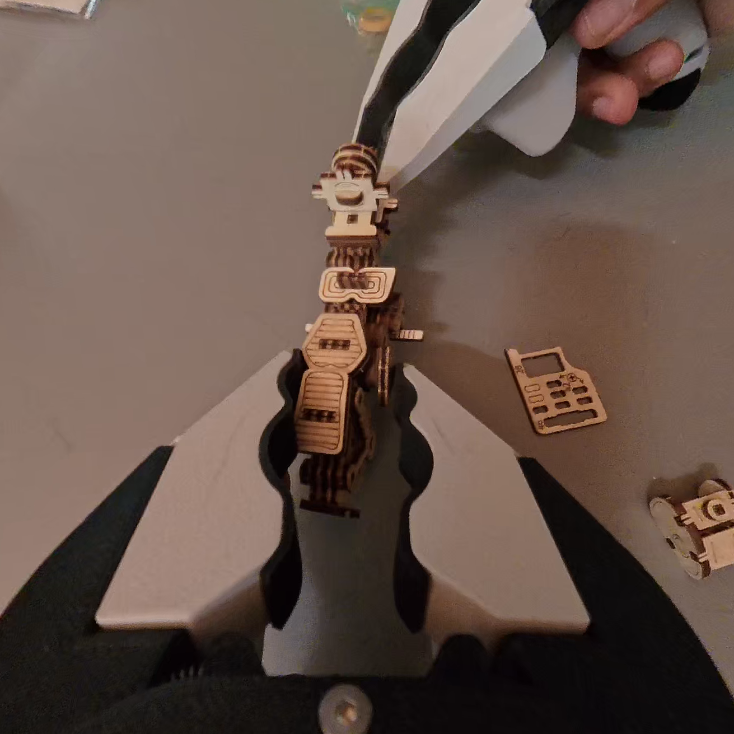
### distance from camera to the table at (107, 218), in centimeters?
22

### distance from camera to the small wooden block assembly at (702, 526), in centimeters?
14

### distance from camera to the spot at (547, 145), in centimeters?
18

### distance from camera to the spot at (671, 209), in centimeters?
22

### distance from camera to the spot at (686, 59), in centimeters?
20

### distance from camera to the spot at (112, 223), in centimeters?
21

